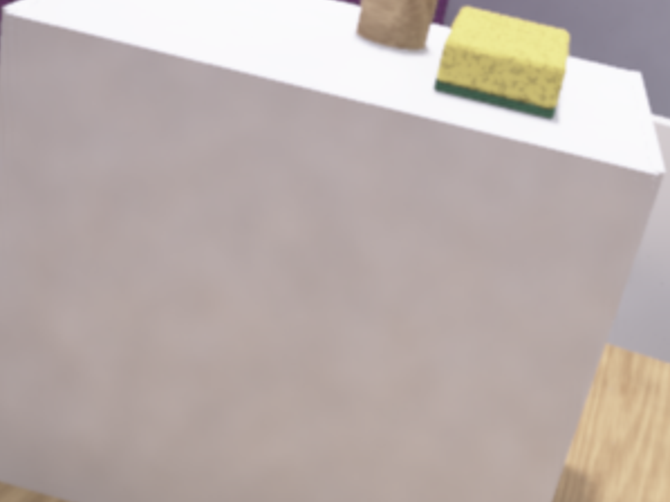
[request] At what distance from the camera does the sponge at pixel (x=503, y=63) appear? I need it in cm. Tell me briefly.
[reply] 60.4 centimeters from the camera.
[request] what is distance between the sponge at pixel (x=503, y=63) and the point at (x=124, y=467)
I need it in cm. Tell me briefly.
[reply] About 32.7 centimeters, straight-line.
[request] Depth ordering question: the point at (x=180, y=442) in front of the point at (x=339, y=119) relative to the camera? Answer yes or no.
[reply] no
[request] From the camera, how far is the point at (x=265, y=290)? I need it in cm. Answer in a sentence.
[reply] It's roughly 62.6 centimeters from the lens.
[request] Does the point at (x=142, y=312) fall at a range of less than 30 centimeters from the camera? Answer yes or no.
[reply] no
